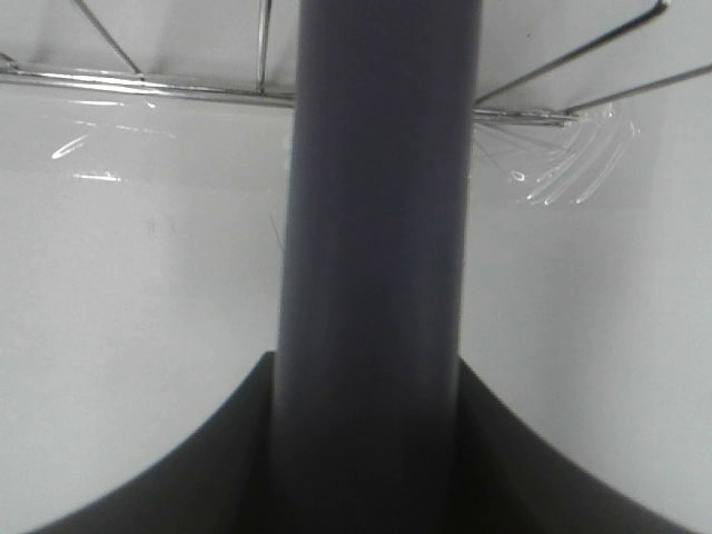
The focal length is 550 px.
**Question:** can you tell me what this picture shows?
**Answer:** a blurry dark upright bar fills the middle of the view, with a pale surface and some shiny metal wires behind it.

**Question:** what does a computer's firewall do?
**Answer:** it monitors network traffic and blocks connections that aren't allowed.

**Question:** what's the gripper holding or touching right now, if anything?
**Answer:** can't tell for sure

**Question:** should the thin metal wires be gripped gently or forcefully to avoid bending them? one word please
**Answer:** gently

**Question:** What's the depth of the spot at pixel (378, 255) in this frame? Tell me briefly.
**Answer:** 86 mm or so.

